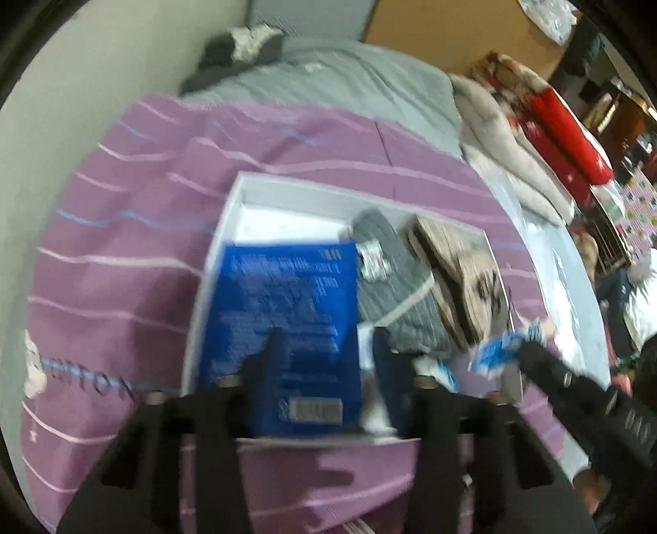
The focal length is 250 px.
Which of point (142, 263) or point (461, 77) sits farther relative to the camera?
point (461, 77)

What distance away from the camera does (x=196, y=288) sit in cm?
16.3

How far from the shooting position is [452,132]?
1.773 feet

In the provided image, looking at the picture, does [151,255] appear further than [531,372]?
Yes

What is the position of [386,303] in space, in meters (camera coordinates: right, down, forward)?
(0.039, 0.021, 0.159)

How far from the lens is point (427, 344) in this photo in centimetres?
16.6

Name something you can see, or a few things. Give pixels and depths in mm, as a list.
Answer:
- blue printed pouch [287,287]: 158 mm
- white box [214,255]: 156 mm

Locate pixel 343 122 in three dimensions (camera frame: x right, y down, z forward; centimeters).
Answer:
(2.2, -18.5, 27.7)

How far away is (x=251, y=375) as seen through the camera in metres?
0.082

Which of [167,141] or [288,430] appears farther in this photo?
[167,141]

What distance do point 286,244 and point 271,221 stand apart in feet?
0.184

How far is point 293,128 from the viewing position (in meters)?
0.248

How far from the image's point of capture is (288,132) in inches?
9.58

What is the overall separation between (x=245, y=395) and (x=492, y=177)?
56.1 centimetres

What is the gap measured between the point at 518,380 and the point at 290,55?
31.63 inches

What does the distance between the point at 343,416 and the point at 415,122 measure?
59.1 centimetres

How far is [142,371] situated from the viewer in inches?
4.60

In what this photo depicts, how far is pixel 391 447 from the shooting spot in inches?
5.64
